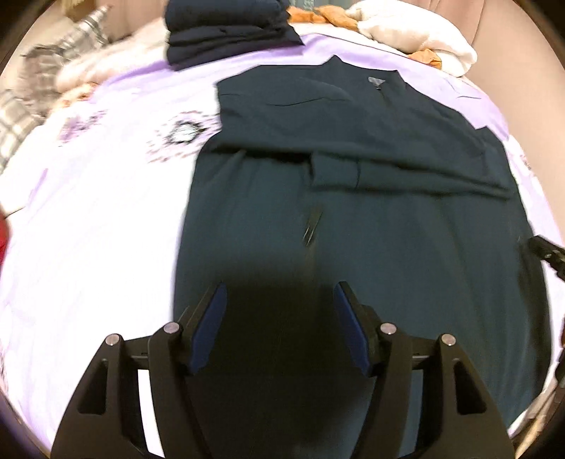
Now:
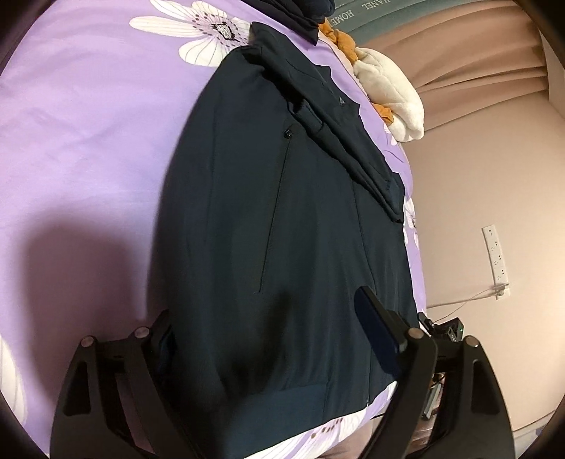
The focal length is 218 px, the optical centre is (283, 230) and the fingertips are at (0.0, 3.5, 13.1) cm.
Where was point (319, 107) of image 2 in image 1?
[340, 145]
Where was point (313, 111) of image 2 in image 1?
[334, 160]
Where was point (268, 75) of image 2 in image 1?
[254, 154]
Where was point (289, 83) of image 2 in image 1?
[281, 151]
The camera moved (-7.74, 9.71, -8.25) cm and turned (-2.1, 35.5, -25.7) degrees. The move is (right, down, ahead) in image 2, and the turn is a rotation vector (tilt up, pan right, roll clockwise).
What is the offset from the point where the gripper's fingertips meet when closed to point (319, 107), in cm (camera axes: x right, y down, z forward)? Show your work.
Match in image 1: (340, 145)
Lens distortion: significant, but it mostly cancels in the depth
Without the rotation = (340, 145) rotated by (2.1, -35.5, 25.7) degrees = (239, 140)
Shift in x = 239 - 319 = -80 px
Pixels from centre = 239 - 283 = -44 px
Depth = (focal length × move right - pixels from centre × move ahead) / shift = (218 × (-7.74) - (-44) × (-8.25)) / (-80) = (-1687.32 - 363) / (-80) = -2050.32 / (-80) = 25.6 cm
Right of the camera ≈ 4.8 cm
Down from the camera ≈ -16.6 cm
Offset = (right, down, depth) - fingertips = (4.8, -16.6, 25.6) - (0.0, 3.5, 13.1) = (4.8, -20.1, 12.5) cm
Between the fingers? no
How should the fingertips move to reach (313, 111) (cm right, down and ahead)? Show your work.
Match in image 1: (334, 160)
Lens distortion: significant, but it mostly cancels in the depth
Without the rotation = (334, 160) rotated by (2.1, -35.5, 25.7) degrees = (227, 149)
Shift in x = 227 - 313 = -86 px
Pixels from centre = 227 - 283 = -56 px
Depth = (focal length × move right - pixels from centre × move ahead) / shift = (218 × (-7.74) - (-56) × (-8.25)) / (-86) = (-1687.32 - 462) / (-86) = -2149.32 / (-86) = 25.0 cm
Right of the camera ≈ 3.9 cm
Down from the camera ≈ -15.5 cm
Offset = (right, down, depth) - fingertips = (3.9, -15.5, 25.0) - (0.0, 3.5, 13.1) = (3.9, -19.0, 11.9) cm
Between the fingers? no
